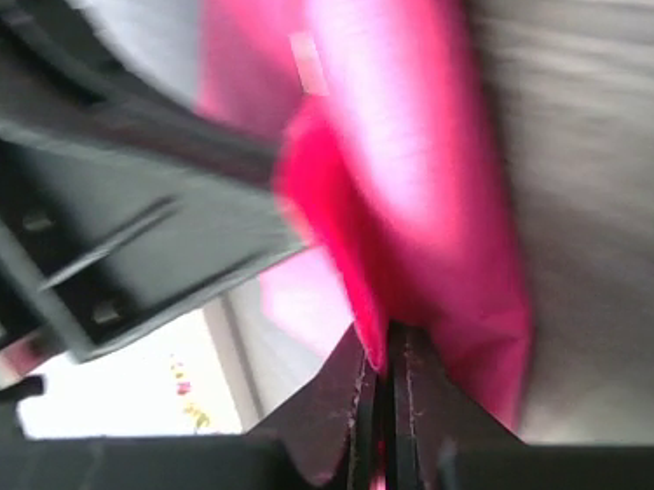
Checking: how far is the napkin @ (x=367, y=51) from my camera right now, in mm? Just the number. Answer: 112
Pixel (x=347, y=389) and pixel (x=445, y=293): which one is nearer to the camera? Answer: pixel (x=347, y=389)
In this picture, how far from the camera is pixel (x=560, y=206), in mm? Just the number. Answer: 109
Compute the depth of pixel (x=368, y=156) in camera coordinates. I need it in mm. Just the number. Answer: 120
How far is pixel (x=485, y=157) from where the picture was taken, in mm? Just the number. Answer: 115
How far into the scene is pixel (x=586, y=353), counting from the camera, in mm? Just the number. Answer: 116
What's the depth of pixel (x=443, y=93) in this frame, in mm? Just the number. Answer: 110
